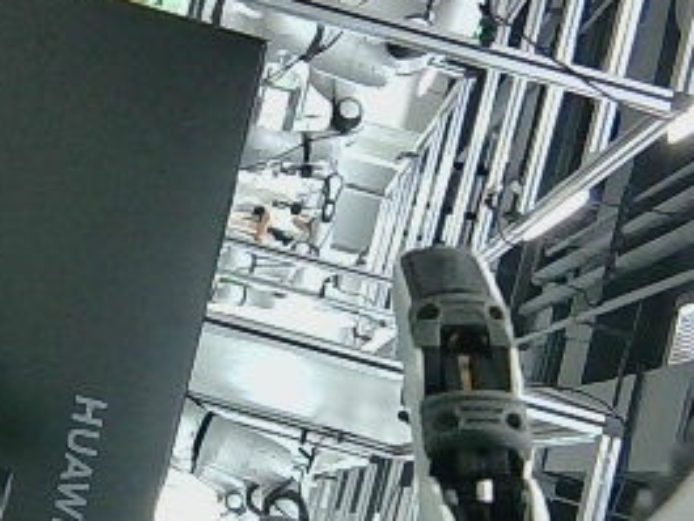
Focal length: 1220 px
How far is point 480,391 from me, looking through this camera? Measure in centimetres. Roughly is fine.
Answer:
19 centimetres
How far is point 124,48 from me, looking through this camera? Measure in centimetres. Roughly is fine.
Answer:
62 centimetres
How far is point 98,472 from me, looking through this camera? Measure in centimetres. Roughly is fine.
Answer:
69 centimetres
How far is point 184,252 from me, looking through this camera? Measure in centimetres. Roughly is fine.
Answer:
64 centimetres
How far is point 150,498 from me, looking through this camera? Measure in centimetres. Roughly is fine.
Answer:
69 centimetres
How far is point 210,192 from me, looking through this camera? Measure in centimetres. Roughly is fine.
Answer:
63 centimetres
